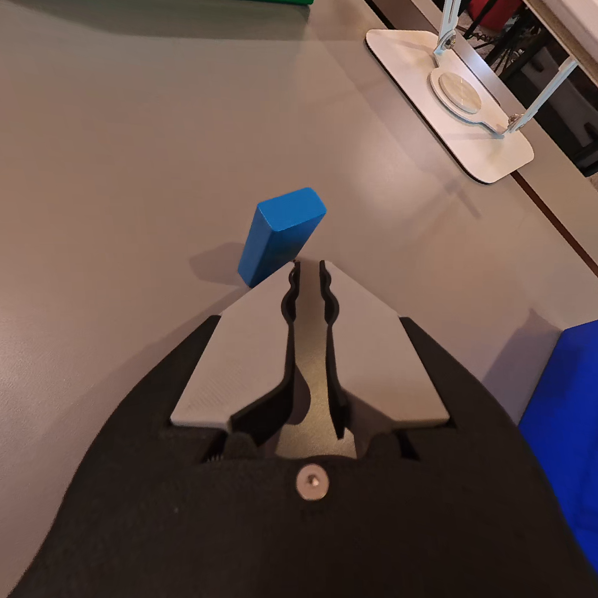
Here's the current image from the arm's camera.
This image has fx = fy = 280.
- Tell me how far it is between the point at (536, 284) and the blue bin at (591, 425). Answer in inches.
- About 5.9 inches apart.
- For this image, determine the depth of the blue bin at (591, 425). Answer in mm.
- The depth is 152 millimeters.
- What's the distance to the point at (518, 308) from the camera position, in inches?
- Close to 9.3 inches.
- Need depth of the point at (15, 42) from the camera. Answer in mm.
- I'd say 166 millimeters.
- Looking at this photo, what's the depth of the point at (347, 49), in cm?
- 28.6 centimeters, roughly.
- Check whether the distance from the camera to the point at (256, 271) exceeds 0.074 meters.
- yes
